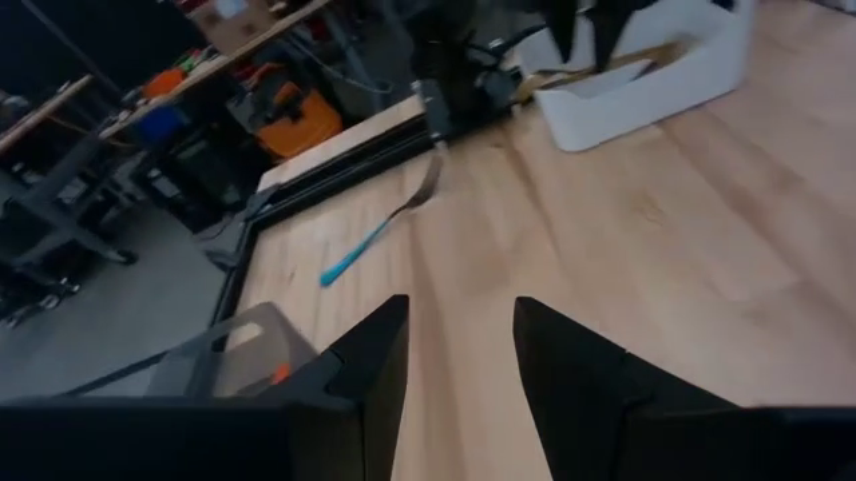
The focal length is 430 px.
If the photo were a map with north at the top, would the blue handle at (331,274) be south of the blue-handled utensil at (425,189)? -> yes
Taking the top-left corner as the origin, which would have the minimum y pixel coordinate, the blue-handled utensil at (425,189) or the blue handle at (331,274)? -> the blue-handled utensil
